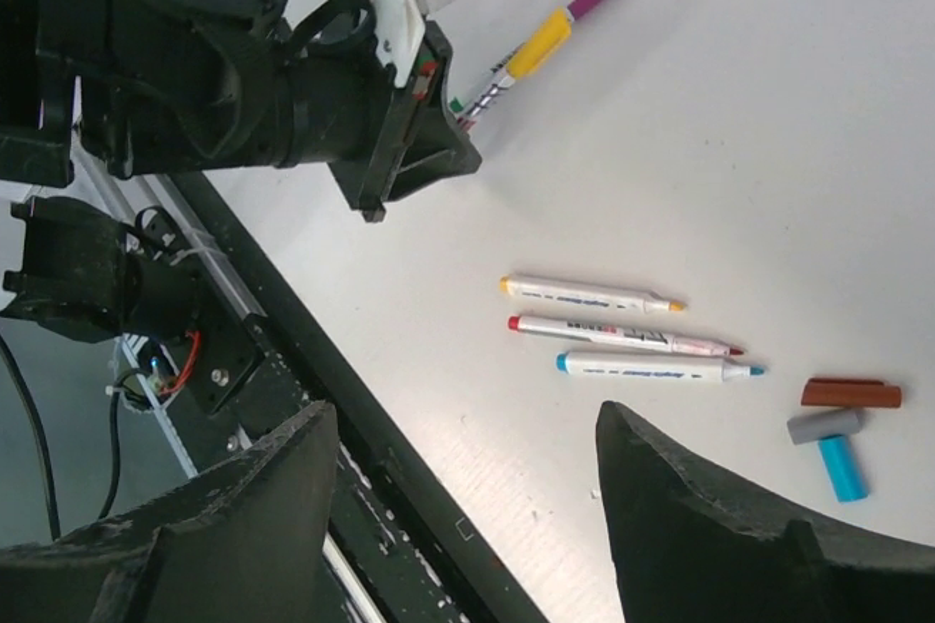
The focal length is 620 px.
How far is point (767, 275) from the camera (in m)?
0.327
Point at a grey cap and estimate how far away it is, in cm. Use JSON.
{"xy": [827, 424], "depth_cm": 29.6}
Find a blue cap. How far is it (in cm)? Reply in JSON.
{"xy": [848, 484], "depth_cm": 28.8}
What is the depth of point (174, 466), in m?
0.505
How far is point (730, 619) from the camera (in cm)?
7.3
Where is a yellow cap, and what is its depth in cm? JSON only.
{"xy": [555, 32], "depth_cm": 38.4}
